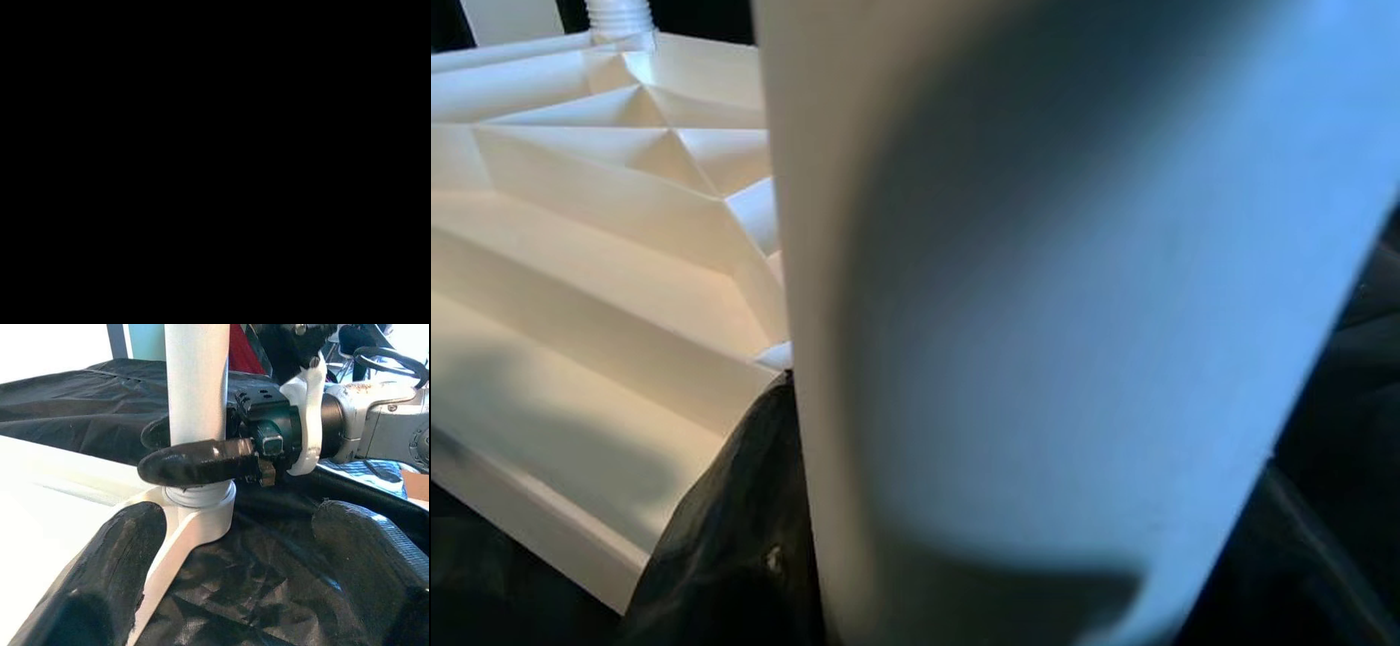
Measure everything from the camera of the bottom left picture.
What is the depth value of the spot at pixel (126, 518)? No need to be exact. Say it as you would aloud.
Eight centimetres.
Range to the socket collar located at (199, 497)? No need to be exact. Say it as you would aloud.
Eighteen centimetres.
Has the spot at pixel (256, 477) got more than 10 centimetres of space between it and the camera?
Yes.
